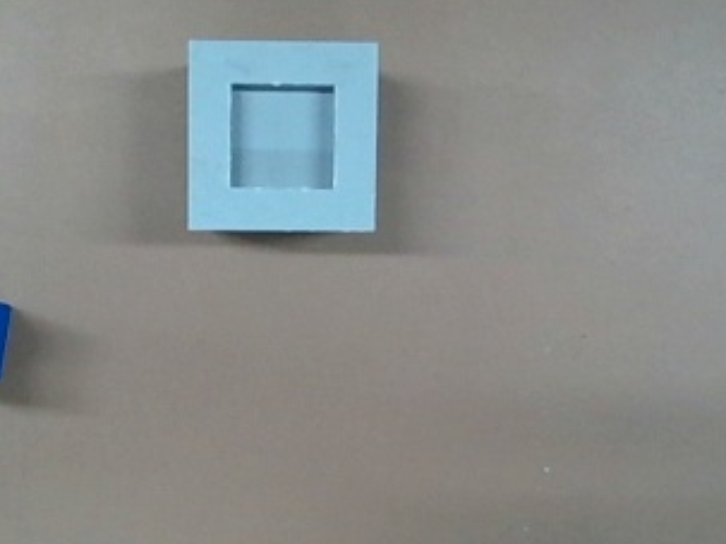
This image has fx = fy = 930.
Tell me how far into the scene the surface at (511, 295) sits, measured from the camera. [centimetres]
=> 54.1cm or so.
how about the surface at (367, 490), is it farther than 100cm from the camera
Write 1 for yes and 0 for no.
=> 0
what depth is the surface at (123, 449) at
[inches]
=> It's about 20.6in away.
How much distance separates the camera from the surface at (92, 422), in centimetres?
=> I'd estimate 52.0cm.
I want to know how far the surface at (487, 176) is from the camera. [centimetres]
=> About 53.4cm from the camera.
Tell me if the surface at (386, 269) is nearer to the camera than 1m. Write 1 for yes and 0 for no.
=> 1
